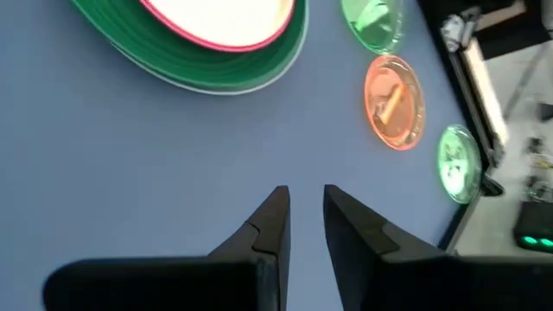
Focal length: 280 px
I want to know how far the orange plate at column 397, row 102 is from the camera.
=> Relative to the camera, the orange plate at column 397, row 102 sits at a depth of 51.7 centimetres.
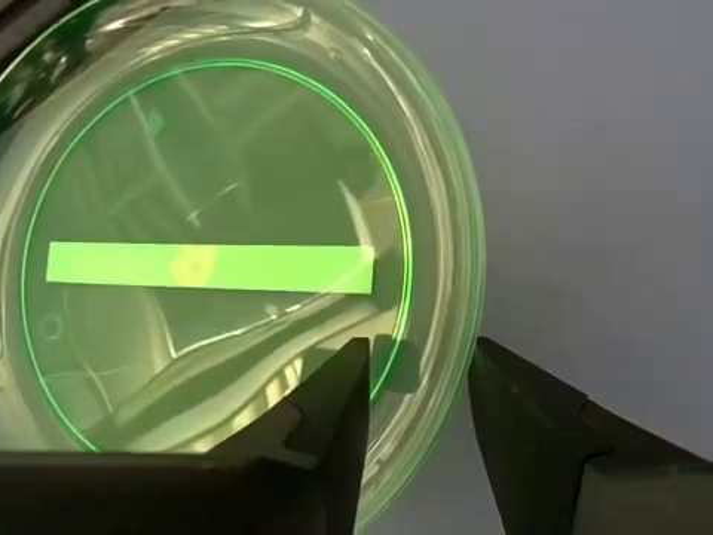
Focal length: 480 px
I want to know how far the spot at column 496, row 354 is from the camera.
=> Relative to the camera, the spot at column 496, row 354 sits at a depth of 9.3 centimetres.
